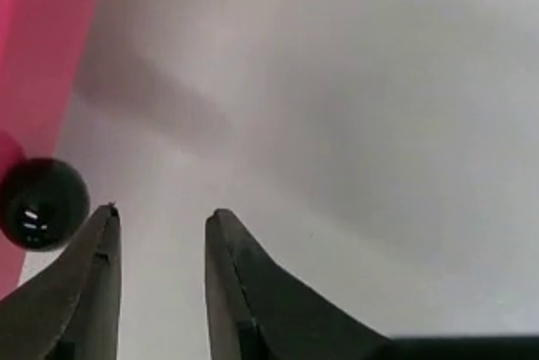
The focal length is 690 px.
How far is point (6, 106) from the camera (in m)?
0.21
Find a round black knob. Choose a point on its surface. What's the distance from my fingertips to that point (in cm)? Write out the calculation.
Where the fingertips would meet: at (163, 221), depth ≈ 14.9 cm
Round black knob: at (42, 207), depth ≈ 21.7 cm
Ahead = object depth − fingertip depth = 21.7 − 14.9 = 6.8 cm
Right of the fingertips ≈ -3.9 cm
Down from the fingertips ≈ 0.6 cm
Straight-line distance = √(ahead² + right² + down²) = √(6.8² + (-3.9)² + 0.6²) = 7.9 cm
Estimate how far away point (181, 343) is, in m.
0.35
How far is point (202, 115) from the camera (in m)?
0.33
